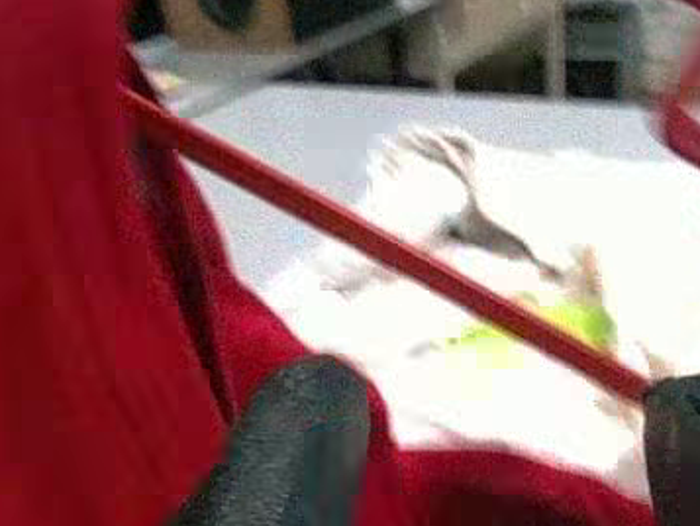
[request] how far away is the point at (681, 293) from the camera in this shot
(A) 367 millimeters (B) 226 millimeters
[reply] A
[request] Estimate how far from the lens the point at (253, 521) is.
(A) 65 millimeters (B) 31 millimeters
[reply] A
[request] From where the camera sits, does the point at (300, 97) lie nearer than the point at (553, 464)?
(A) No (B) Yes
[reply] A
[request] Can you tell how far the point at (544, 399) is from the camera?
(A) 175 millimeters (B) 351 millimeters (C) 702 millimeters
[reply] B
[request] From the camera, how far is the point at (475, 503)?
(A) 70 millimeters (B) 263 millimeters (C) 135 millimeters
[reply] B
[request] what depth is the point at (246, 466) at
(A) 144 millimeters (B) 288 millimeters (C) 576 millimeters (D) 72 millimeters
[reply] D
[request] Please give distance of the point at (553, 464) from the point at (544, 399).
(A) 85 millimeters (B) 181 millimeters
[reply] A
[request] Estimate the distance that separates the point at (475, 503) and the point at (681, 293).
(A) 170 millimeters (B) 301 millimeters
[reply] A
